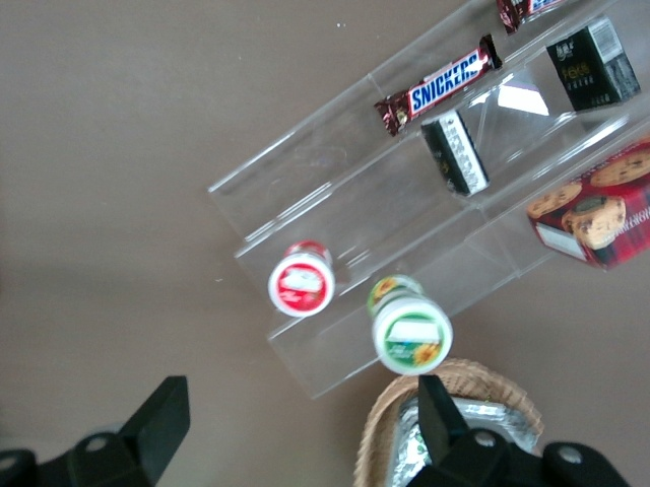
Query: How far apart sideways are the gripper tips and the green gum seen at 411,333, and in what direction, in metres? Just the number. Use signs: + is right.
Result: 0.068
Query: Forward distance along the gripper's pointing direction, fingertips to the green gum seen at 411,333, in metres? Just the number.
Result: 0.123
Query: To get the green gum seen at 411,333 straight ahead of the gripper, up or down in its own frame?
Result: down
